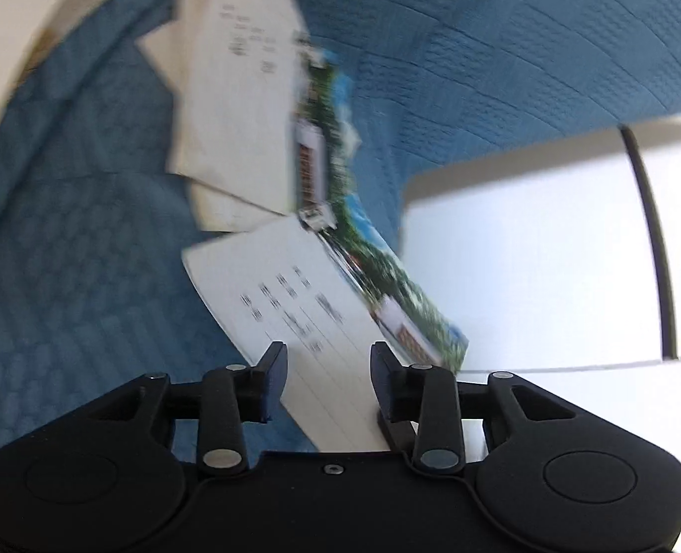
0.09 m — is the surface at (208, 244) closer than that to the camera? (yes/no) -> No.
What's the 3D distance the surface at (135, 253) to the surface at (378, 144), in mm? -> ~318 mm
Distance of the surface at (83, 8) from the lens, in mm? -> Approximately 103 mm.
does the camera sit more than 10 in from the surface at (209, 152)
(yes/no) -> No.
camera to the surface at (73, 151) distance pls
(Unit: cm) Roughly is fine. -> Depth: 12 cm.
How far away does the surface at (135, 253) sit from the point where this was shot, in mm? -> The surface at (135, 253) sits about 142 mm away.
